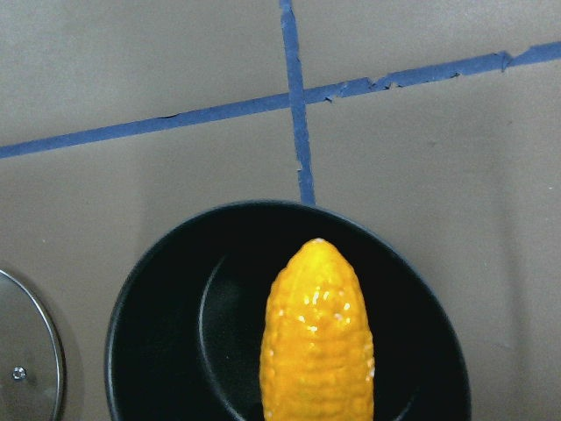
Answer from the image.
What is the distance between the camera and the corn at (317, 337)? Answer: It's about 6.3 inches away.
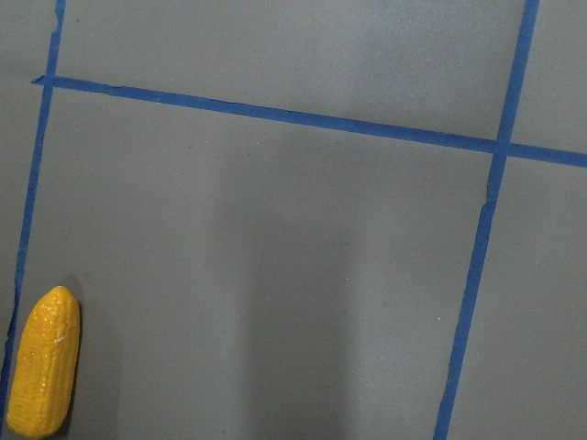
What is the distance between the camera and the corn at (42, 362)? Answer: It's about 14.1 inches away.
